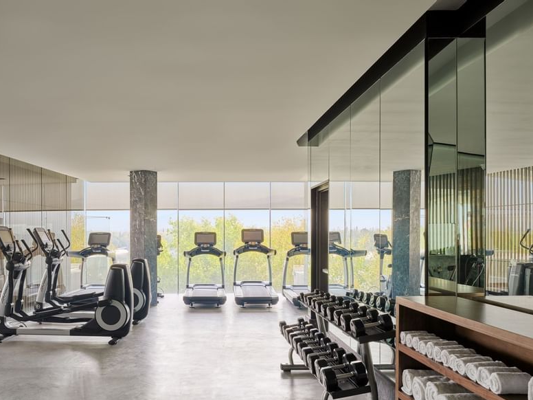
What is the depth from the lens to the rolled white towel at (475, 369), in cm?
208.6
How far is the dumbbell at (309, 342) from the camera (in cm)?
400.8
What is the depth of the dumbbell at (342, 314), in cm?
366.0
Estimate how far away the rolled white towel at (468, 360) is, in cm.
217.8
